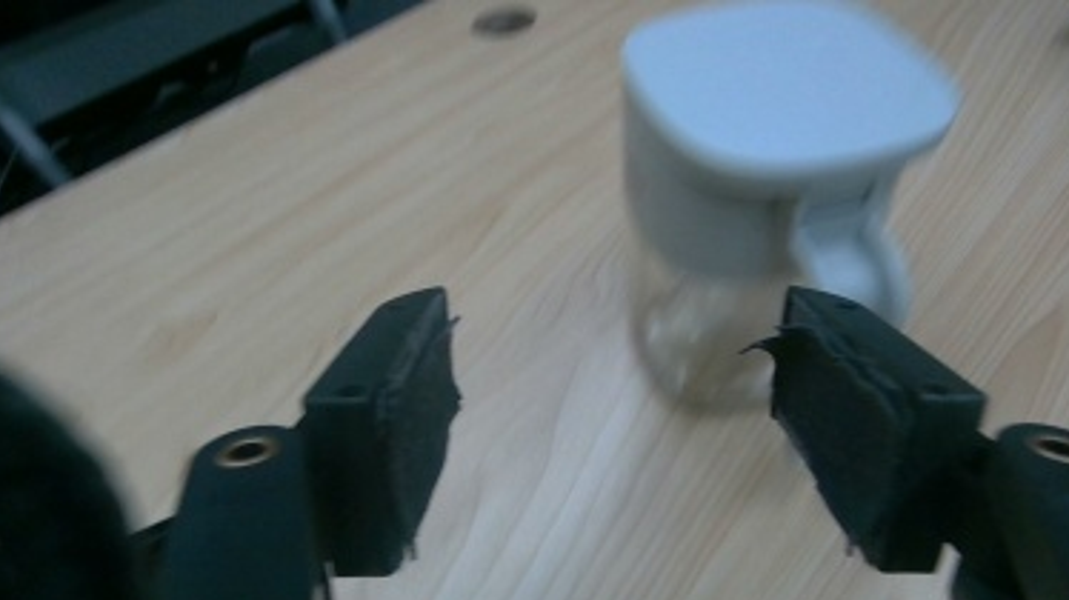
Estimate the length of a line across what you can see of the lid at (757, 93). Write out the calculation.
True span ~ 8.2 cm
Opposite edges: (634, 99), (953, 85)
Span in pixels = sqrt((953 - 634)**2 + (99 - 85)**2) = 319 px
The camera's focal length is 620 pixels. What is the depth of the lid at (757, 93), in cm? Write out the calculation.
Depth = focal length * true span / span in pixels = 620 * 8.2 / 319 = 15.9 cm
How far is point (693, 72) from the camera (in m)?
0.17
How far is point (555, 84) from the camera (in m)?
0.40
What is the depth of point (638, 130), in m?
0.18
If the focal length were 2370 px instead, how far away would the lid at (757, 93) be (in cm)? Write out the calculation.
Depth = focal length * true span / span in pixels = 2370 * 8.2 / 319 = 60.9 cm
